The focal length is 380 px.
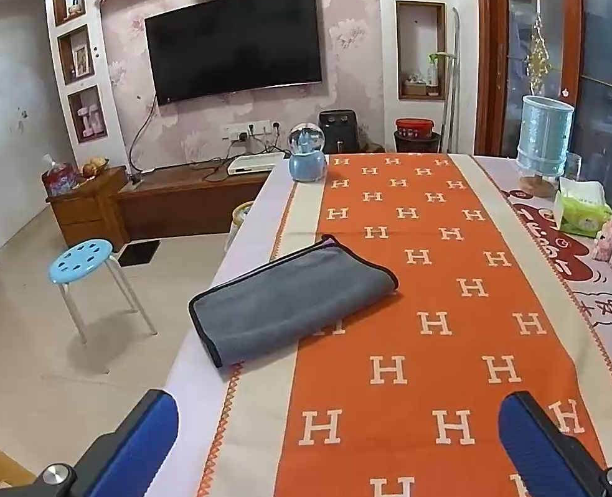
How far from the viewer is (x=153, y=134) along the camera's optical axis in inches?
99.30

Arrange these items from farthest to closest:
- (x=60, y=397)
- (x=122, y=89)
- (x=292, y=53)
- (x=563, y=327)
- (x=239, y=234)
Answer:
1. (x=122, y=89)
2. (x=292, y=53)
3. (x=60, y=397)
4. (x=239, y=234)
5. (x=563, y=327)

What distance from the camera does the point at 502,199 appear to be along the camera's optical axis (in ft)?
2.811

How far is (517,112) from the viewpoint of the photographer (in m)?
1.451

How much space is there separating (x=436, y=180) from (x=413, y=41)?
156.1 cm

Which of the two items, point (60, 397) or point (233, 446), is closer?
point (233, 446)

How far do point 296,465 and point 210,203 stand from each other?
84.49 inches

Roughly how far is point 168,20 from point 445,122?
1872 millimetres

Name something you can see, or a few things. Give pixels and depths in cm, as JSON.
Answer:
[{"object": "blue stool", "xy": [88, 262], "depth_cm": 138.8}, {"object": "orange runner", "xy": [436, 336], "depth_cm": 49.8}, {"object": "grey towel", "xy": [292, 296], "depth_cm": 59.3}]

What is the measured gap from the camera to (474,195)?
0.878 meters

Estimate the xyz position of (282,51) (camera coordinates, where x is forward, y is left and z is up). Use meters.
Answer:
(2.128, 0.157, 1.213)

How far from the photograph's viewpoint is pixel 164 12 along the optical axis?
200.7cm

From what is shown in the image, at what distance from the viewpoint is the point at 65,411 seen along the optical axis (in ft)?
4.305

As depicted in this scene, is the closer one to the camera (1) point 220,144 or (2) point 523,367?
(2) point 523,367

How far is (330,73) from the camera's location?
87.93 inches

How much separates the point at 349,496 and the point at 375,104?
2.327 metres

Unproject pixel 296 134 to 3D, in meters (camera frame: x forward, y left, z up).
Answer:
(0.995, 0.029, 0.305)

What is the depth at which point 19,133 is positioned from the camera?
288.5cm
